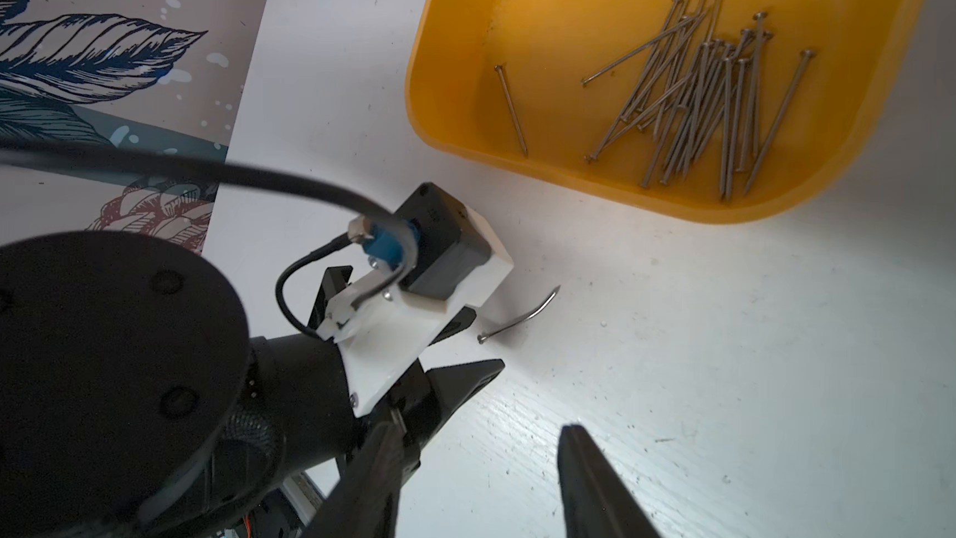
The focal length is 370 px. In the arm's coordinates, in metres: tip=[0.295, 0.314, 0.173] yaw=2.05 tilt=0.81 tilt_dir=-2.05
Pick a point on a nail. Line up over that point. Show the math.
Nail: at (806, 55)
Where the gripper would land: (613, 358)
Gap right in the picture ≈ 0.107 m
Gap up in the picture ≈ 0.152 m
Picture right, in the arm's axes = (cos(yaw), sin(yaw)) = (cos(2.05), sin(2.05)) = (-0.461, 0.887)
Picture up, in the arm's axes = (-sin(yaw), cos(yaw)) = (-0.887, -0.461)
Move = gap right × picture right + gap up × picture up = 0.107 × (-0.461, 0.887) + 0.152 × (-0.887, -0.461) = (-0.184, 0.025) m
Target = tip + move = (0.295, 0.314) + (-0.184, 0.025) = (0.111, 0.339) m
Distance to move = √((-0.184)² + 0.025²) = 0.186 m
Lined up already (within 0.02 m)? 0.186 ≥ 0.02, so no
